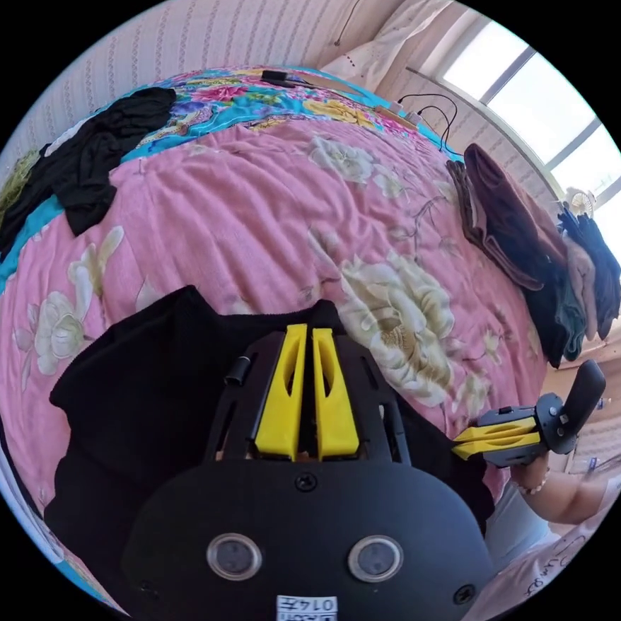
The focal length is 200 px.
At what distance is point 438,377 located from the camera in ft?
0.628

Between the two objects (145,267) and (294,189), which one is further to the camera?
(294,189)

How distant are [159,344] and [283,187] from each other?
0.201 meters

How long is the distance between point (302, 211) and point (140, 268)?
17.1cm

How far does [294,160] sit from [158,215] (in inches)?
7.08

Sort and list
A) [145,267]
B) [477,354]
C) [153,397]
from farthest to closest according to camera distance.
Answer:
[477,354], [145,267], [153,397]

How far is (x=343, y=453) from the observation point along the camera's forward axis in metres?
0.056

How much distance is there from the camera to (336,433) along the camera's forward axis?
0.061 metres

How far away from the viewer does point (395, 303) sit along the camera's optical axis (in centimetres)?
20.6

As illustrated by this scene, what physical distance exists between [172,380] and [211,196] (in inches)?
7.05

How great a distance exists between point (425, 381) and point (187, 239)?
28.0 centimetres

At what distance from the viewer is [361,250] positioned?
215 mm

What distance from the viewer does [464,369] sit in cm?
20.0

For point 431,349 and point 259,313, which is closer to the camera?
point 259,313

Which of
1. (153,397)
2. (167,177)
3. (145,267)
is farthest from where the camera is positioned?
(167,177)

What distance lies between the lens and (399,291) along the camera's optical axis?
0.695ft

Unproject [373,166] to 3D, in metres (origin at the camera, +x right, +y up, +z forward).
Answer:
(0.101, 0.237, 0.269)

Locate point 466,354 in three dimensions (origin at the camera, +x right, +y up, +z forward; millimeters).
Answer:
(205, -55, 209)

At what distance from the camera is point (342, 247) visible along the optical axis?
20.8 centimetres

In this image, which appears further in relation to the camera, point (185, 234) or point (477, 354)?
point (477, 354)

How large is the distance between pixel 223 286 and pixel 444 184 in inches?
20.29

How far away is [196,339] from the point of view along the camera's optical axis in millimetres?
133

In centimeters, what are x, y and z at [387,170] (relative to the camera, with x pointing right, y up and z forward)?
(13.0, 24.4, 28.1)
